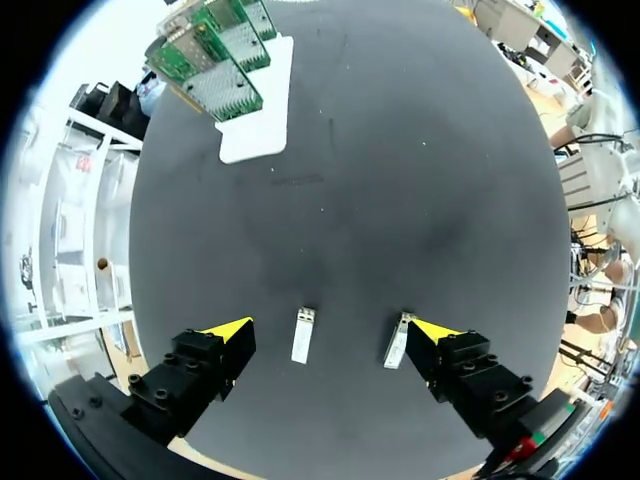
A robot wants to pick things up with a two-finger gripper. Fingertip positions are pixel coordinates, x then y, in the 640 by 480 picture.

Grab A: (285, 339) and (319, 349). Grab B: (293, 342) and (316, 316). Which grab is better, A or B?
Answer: A

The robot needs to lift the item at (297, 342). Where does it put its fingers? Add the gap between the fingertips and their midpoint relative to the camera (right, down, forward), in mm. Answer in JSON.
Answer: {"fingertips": [[285, 330], [322, 340]], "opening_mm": 36, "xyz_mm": [-24, 85, 183]}

